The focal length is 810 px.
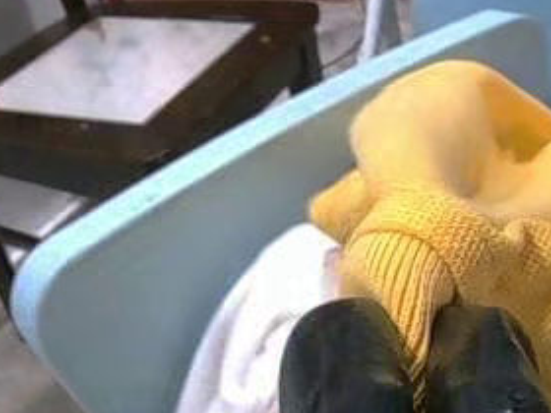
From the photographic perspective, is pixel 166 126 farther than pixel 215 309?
Yes

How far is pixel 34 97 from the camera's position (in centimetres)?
102.1

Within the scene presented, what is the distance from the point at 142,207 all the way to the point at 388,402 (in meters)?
0.35

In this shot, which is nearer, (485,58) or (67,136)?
(485,58)

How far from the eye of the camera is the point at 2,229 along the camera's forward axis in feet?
3.75

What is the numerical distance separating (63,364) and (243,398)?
98 millimetres

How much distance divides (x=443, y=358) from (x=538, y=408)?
0.048 ft

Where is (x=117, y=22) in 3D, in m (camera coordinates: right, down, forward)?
(-0.217, -0.251, 1.180)

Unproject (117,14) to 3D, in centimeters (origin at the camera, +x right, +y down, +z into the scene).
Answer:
(-22.2, -26.8, 120.8)

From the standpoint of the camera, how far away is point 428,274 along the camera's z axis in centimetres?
9.2

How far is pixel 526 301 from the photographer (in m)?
0.11

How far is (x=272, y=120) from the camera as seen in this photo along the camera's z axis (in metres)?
0.45

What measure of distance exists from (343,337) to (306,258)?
316 millimetres

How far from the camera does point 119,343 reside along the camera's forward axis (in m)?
0.41

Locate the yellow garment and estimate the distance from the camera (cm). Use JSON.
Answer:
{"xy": [410, 238], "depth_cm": 9.5}

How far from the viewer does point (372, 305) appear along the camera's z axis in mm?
85

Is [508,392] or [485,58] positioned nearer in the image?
[508,392]

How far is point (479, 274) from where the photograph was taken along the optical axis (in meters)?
0.10
